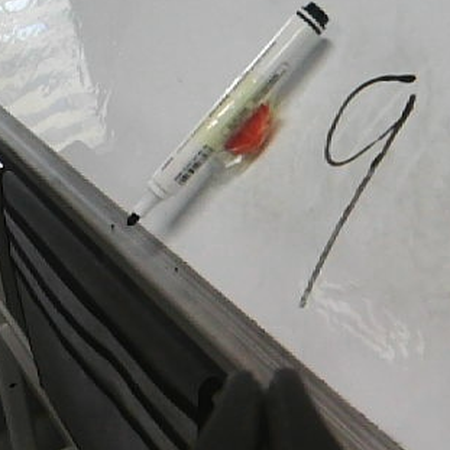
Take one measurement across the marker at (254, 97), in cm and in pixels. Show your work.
Actual size ≈ 11.2 cm
Edge pixels: (172, 194), (326, 15)
Size in the image = sqrt((326 - 172)^2 + (194 - 15)^2) = 236 px
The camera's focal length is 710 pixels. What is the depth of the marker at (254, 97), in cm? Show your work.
Depth = focal length * actual size / size in the image = 710 * 11.2 / 236 = 33.7 cm
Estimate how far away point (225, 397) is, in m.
0.10
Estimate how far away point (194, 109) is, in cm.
38.9
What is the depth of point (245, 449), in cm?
8.7
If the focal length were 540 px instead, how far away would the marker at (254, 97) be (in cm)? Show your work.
Depth = focal length * actual size / size in the image = 540 * 11.2 / 236 = 25.6 cm
